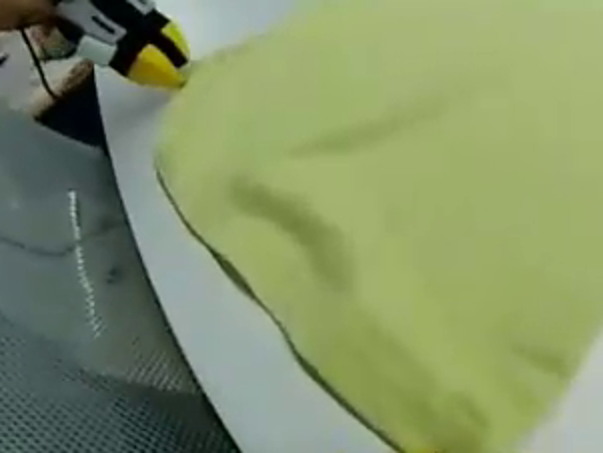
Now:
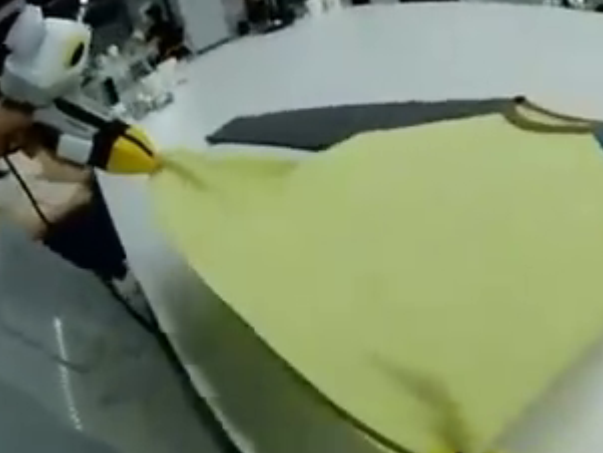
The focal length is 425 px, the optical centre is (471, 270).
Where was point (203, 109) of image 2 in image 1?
out of view
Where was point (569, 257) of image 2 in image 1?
out of view
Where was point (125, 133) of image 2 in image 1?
moved
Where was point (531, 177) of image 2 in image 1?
[589, 4]
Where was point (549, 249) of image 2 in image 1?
out of view
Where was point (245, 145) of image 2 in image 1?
out of view
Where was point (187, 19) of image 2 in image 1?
out of view
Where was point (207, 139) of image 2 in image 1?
out of view
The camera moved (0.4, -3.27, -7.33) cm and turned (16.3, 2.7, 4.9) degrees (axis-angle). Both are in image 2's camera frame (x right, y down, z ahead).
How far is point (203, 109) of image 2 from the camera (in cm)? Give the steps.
In image 1: out of view, so can't triangulate
Estimated depth ≈ 70.7 cm
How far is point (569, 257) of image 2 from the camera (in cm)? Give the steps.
In image 1: out of view, so can't triangulate
Estimated depth ≈ 29.3 cm
